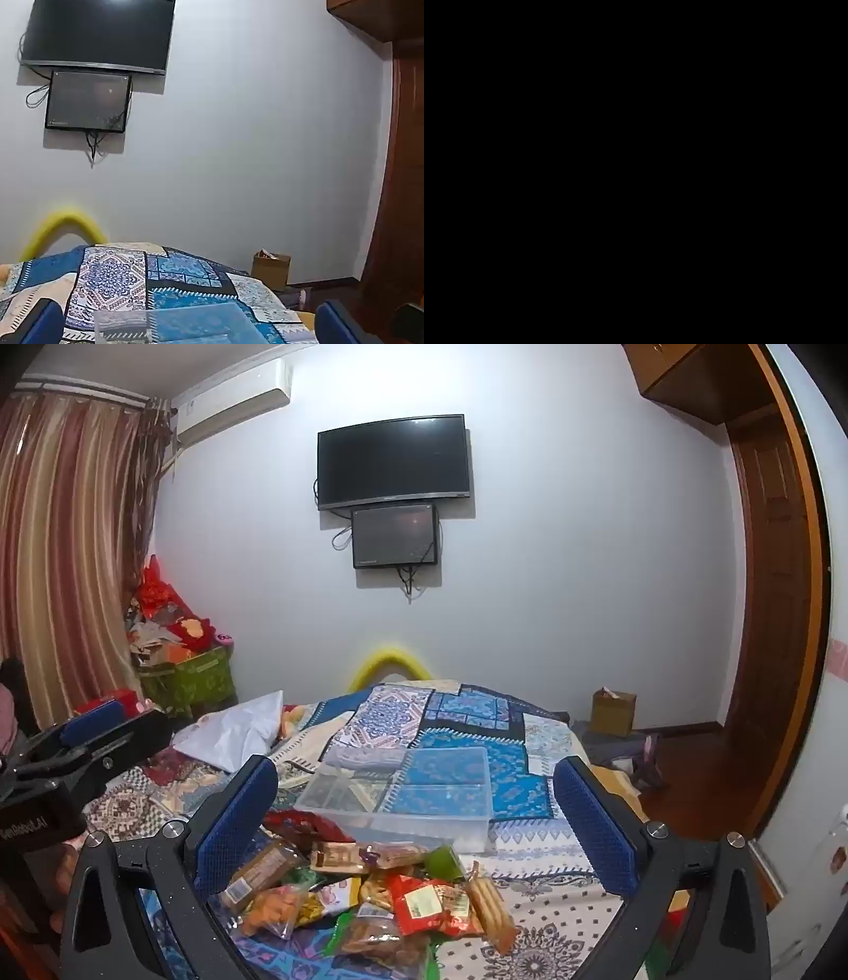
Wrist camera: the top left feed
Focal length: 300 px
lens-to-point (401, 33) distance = 5.8 feet.
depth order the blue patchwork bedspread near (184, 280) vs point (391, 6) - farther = Point (391, 6).
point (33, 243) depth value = 4.3 feet.
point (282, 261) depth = 4.9 feet.
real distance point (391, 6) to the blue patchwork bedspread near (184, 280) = 6.4 feet.
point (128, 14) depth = 4.3 feet.
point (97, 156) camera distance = 4.7 feet.
